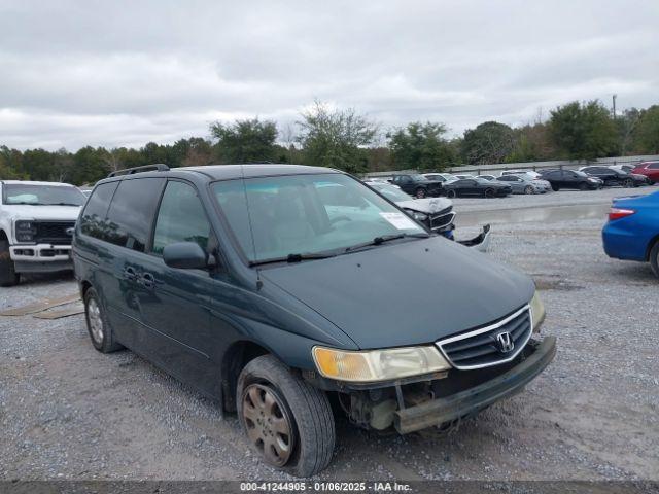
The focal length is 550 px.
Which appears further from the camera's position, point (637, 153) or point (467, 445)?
point (637, 153)

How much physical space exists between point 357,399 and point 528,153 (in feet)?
242

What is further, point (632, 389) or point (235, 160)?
point (235, 160)

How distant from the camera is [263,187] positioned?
3916mm

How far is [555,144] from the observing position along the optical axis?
59.5 meters

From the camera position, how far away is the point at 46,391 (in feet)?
14.8

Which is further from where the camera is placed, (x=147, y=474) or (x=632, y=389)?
(x=632, y=389)

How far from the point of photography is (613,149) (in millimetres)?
57438

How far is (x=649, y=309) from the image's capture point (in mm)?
6035

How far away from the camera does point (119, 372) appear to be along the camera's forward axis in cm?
488

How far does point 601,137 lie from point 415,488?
60.4 meters

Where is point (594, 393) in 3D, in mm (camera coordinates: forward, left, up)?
(3973, -1931, -1069)

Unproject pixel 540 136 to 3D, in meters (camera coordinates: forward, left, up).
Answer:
(68.38, -26.39, 13.87)

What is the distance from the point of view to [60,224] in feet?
30.7

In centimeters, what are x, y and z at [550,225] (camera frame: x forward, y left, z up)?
(1536, -622, 59)

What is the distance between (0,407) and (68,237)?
5.70 m

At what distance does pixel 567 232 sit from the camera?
1354cm

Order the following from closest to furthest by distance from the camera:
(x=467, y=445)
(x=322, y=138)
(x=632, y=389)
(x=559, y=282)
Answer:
(x=467, y=445) < (x=632, y=389) < (x=559, y=282) < (x=322, y=138)

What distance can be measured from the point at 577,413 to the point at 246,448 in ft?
7.27

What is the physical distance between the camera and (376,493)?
2889 mm

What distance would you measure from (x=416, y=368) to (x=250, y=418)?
1.17 metres

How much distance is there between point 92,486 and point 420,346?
2.06m

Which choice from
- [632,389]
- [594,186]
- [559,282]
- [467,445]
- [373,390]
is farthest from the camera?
[594,186]
